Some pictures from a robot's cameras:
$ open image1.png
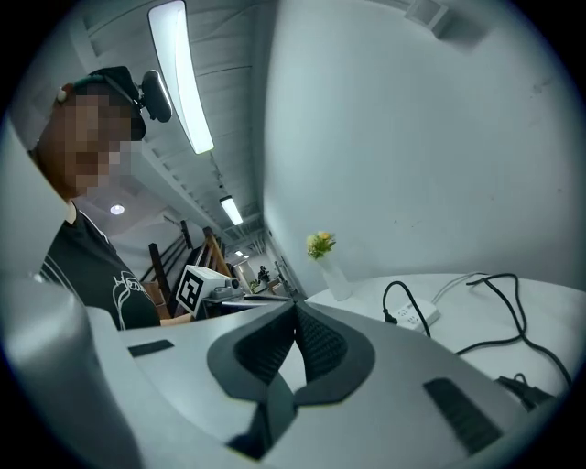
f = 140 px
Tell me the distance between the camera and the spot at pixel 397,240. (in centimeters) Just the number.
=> 47.1
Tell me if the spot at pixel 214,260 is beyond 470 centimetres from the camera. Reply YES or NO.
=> NO
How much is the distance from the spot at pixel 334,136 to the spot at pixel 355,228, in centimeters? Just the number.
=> 45.1
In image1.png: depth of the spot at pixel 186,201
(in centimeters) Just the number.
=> 169.4
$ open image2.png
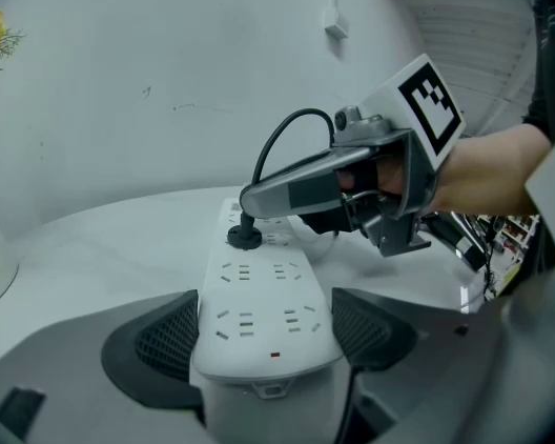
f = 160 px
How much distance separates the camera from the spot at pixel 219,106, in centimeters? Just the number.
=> 29.0
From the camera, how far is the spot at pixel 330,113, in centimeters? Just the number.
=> 49.1
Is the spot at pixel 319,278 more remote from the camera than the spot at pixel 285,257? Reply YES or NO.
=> YES
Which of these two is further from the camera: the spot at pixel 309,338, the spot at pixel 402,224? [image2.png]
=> spot at pixel 402,224
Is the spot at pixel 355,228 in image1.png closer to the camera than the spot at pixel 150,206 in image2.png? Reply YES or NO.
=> NO
